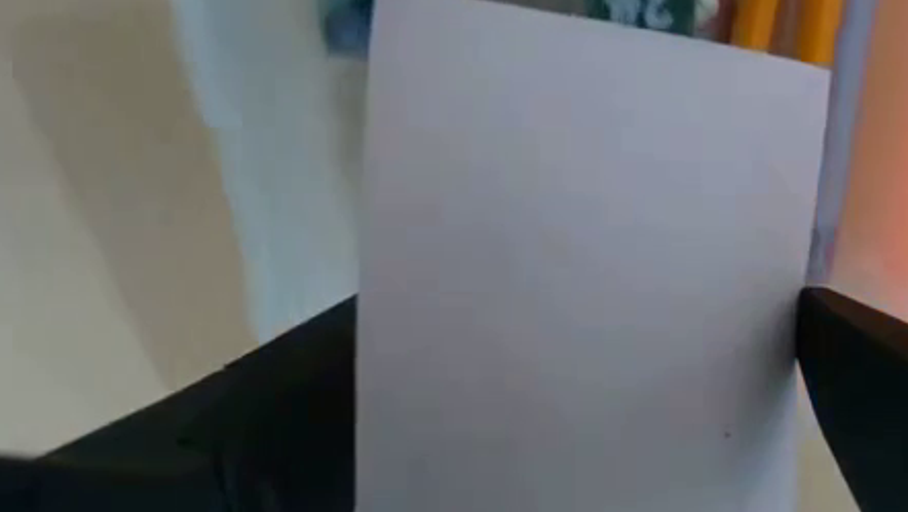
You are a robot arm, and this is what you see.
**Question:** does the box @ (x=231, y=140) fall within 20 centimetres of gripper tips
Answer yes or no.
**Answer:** Yes.

